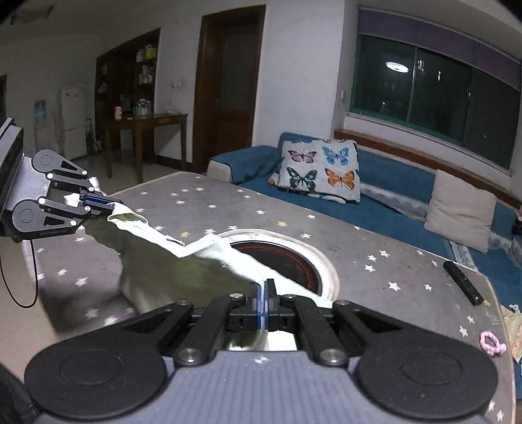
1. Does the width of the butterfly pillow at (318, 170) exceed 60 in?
nope
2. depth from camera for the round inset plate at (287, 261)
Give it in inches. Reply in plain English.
I'd say 20.0 in.
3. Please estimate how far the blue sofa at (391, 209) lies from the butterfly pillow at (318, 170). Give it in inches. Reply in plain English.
About 26.3 in apart.
